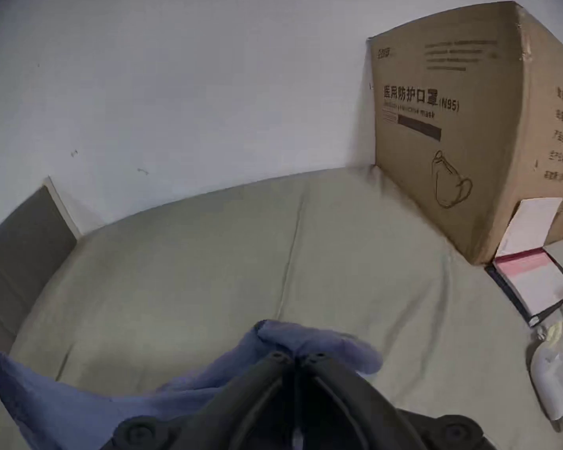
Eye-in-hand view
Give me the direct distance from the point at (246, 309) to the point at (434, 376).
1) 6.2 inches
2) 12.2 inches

2) 12.2 inches

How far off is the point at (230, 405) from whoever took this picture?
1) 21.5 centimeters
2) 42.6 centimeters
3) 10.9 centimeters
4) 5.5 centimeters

4) 5.5 centimeters

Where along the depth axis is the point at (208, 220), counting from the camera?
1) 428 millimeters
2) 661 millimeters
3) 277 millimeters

2) 661 millimeters

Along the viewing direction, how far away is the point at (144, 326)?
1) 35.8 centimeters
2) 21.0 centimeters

1) 35.8 centimeters

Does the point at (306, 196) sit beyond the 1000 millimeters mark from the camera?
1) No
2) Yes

1) No

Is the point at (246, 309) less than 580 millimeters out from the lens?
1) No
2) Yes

2) Yes

